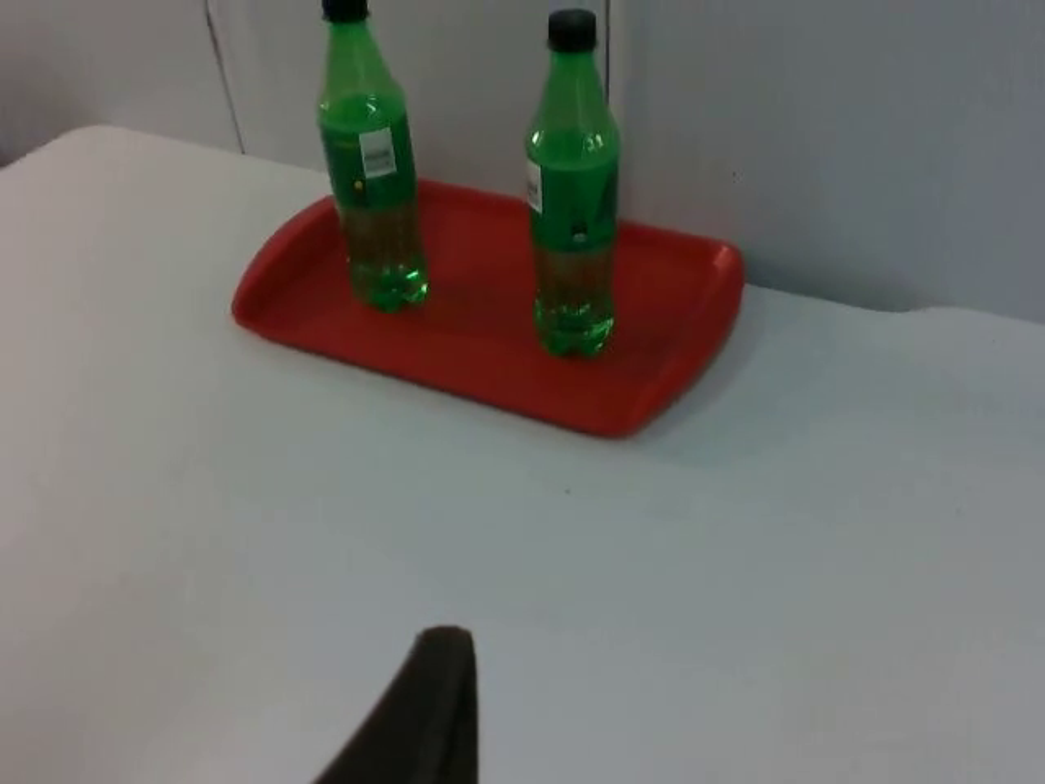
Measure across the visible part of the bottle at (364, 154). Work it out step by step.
Physical size: about 5.9 cm
Edge pixels: (327, 160), (410, 148)
Size in the image = sqrt((410 - 327)^2 + (160 - 148)^2) = 84 px
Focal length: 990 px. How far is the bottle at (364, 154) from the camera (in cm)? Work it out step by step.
Depth = focal length * physical size / size in the image = 990 * 5.9 / 84 = 69.5 cm
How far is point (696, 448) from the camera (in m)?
0.664
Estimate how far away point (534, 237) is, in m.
0.689
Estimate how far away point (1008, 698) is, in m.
0.514
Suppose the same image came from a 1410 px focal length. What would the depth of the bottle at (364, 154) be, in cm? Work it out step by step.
Depth = focal length * physical size / size in the image = 1410 * 5.9 / 84 = 99.0 cm
